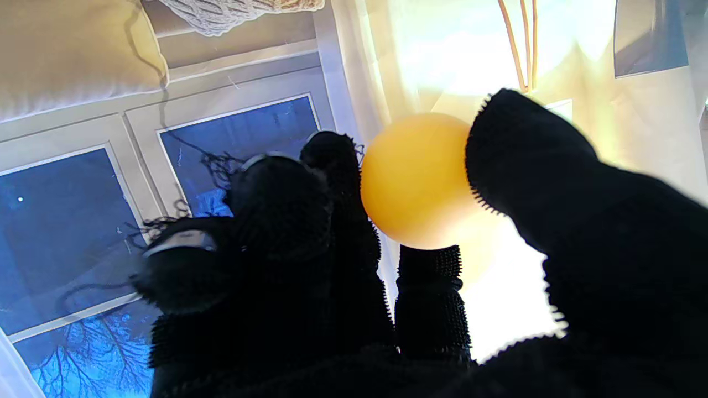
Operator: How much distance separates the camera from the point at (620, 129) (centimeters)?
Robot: 75.2 centimeters.
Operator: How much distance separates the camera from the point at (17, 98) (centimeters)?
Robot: 36.7 centimeters.
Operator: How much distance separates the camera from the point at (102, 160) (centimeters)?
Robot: 40.2 centimeters.
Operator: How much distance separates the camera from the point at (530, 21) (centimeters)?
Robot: 58.4 centimeters.
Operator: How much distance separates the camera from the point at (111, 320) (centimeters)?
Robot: 43.4 centimeters.
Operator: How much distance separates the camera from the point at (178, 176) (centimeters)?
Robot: 43.0 centimeters.
